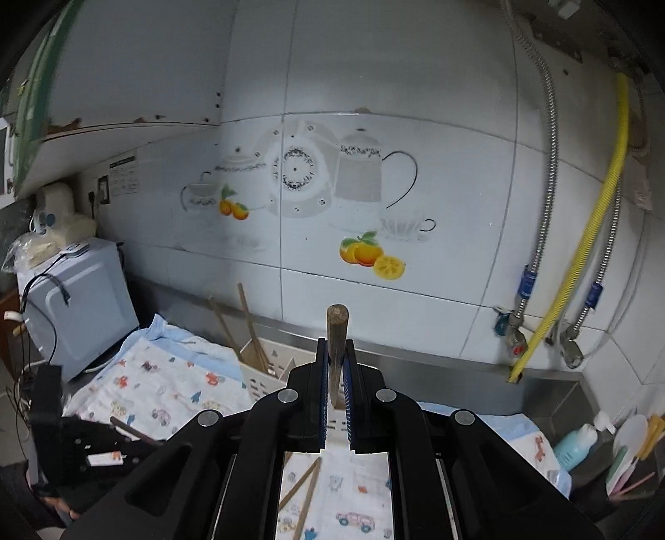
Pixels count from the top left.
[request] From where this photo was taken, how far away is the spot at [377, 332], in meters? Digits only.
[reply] 0.425
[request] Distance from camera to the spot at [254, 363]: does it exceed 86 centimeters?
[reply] no
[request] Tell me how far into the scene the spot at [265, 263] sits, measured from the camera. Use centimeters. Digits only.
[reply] 43.3
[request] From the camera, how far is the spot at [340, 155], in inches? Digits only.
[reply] 12.7
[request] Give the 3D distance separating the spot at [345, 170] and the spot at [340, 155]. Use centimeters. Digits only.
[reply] 2.2
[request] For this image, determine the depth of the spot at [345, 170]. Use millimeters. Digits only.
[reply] 329
